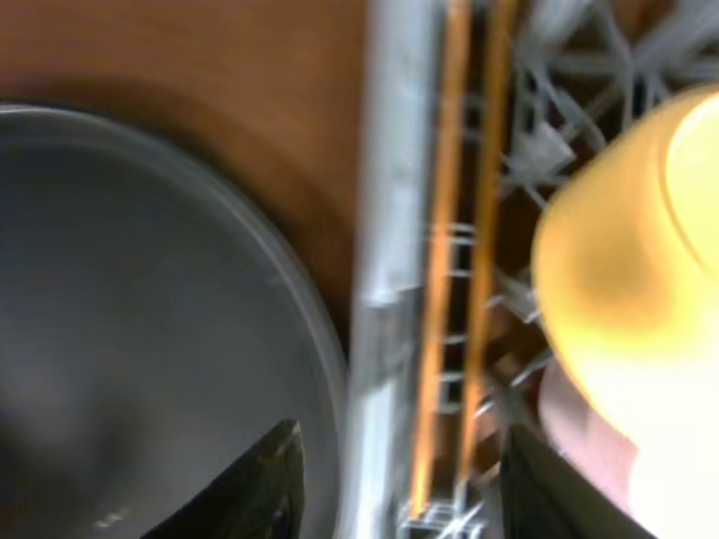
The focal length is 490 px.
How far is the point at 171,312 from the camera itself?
277mm

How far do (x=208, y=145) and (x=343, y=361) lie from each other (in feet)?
0.454

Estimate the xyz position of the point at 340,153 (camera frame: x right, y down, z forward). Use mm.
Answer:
(-9, -62, 261)

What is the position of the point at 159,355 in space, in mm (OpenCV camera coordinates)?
(-111, 48, 280)

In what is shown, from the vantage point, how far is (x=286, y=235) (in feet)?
0.875

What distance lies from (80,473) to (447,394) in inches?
8.56

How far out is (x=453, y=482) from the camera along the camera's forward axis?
0.246 meters

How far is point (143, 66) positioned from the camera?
0.277 m

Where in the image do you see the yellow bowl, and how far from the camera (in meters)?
(716,256), 0.102 meters

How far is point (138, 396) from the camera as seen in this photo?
28.3cm

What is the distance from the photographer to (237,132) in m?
0.270

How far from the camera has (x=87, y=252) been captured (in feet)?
0.930

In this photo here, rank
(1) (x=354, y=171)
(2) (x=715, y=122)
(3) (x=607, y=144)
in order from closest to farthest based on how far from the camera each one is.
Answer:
1. (2) (x=715, y=122)
2. (3) (x=607, y=144)
3. (1) (x=354, y=171)

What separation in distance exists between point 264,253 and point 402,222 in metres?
0.125

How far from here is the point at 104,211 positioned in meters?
0.280

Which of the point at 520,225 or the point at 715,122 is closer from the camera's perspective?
the point at 715,122

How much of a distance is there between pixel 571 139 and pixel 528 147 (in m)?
0.021

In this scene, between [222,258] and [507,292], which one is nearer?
[507,292]
